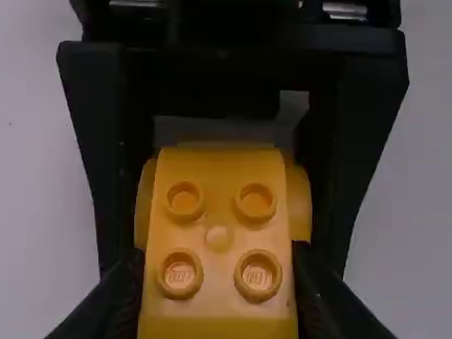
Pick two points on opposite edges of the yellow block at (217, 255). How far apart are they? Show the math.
Actual size ≈ 3.1 cm
Endpoints: (145, 255), (290, 255)
Size in the image = 290 − 145 = 145 px
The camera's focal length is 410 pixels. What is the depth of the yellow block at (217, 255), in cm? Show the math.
Distance from the camera = focal length × actual size ÷ size in the image = 410 × 3.1 ÷ 145 = 8.8 cm
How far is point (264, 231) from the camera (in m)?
0.091
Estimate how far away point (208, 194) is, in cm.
9.6
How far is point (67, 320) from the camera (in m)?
0.061
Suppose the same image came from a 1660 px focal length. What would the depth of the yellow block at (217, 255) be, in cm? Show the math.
Distance from the camera = focal length × actual size ÷ size in the image = 1660 × 3.1 ÷ 145 = 35.5 cm
